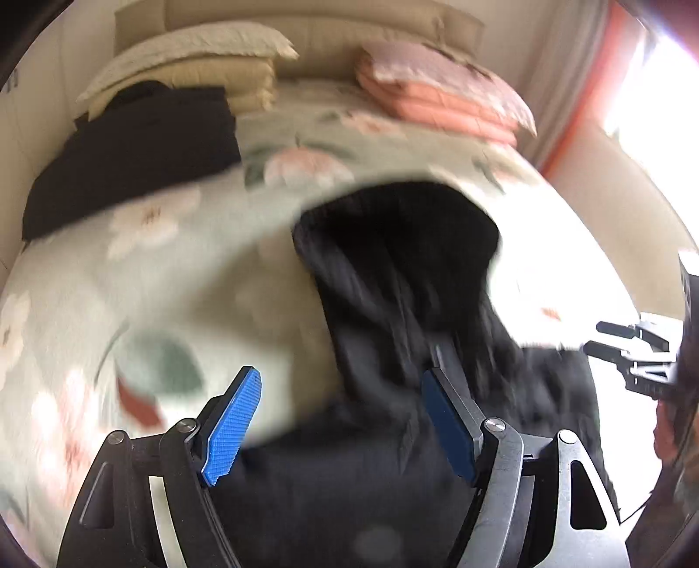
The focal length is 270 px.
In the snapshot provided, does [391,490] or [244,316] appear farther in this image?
[244,316]

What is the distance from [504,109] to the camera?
754 mm

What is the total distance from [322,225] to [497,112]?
1018 millimetres

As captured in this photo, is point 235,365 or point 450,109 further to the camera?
point 450,109

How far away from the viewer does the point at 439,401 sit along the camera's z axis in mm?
94

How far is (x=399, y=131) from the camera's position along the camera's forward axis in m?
0.708

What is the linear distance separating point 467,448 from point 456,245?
28.2cm

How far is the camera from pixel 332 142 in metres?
0.586

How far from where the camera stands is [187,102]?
0.399m

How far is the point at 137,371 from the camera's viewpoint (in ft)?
0.766

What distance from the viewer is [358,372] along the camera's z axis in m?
0.258

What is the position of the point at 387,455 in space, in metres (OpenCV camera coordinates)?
(0.039, 0.146, 0.218)

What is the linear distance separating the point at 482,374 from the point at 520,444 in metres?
0.234

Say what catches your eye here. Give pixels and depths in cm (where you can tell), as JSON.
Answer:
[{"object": "large black garment", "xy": [401, 271], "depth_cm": 31.8}, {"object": "floral bedspread", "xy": [152, 271], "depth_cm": 30.9}, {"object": "folded pink quilt", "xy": [437, 96], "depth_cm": 71.0}, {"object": "orange-edged curtain", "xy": [581, 109]}, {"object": "folded black garment", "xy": [130, 153]}]

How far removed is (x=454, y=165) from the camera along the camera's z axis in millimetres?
644

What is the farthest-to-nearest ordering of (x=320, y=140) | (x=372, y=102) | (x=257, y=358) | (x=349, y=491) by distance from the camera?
(x=372, y=102), (x=320, y=140), (x=257, y=358), (x=349, y=491)

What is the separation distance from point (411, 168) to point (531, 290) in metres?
0.383

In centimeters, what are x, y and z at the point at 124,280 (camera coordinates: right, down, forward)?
(-31.8, -2.4, 29.2)
